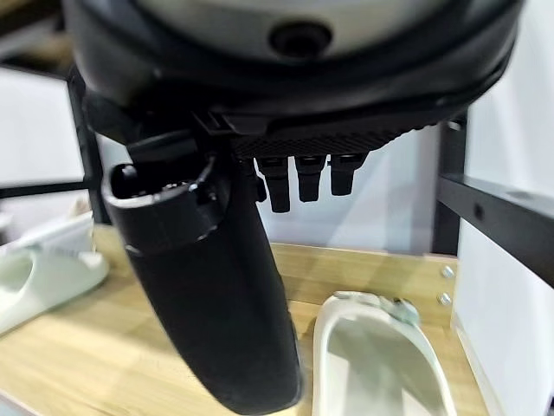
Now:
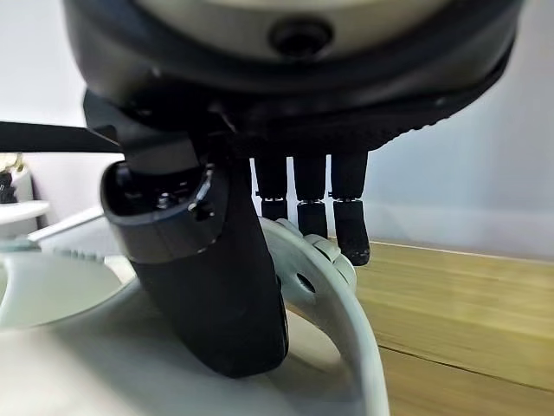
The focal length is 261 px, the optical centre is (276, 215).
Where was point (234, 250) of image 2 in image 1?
on the gripper
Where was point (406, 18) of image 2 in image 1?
on the gripper
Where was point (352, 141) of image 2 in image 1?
on the gripper
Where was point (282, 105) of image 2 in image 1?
on the gripper
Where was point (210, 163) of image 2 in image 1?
on the gripper
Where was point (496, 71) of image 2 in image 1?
on the gripper
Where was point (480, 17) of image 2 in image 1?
on the gripper
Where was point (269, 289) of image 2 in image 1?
on the gripper
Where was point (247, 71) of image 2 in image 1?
on the gripper
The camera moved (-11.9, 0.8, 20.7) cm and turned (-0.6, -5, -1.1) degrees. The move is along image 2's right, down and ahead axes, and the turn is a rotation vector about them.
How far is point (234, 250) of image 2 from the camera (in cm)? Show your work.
In image 1: it moves with the camera, so can't triangulate
Depth by eye ~ 6.3 cm
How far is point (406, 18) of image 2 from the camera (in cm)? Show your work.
In image 1: it moves with the camera, so can't triangulate
Depth by eye ~ 4.1 cm
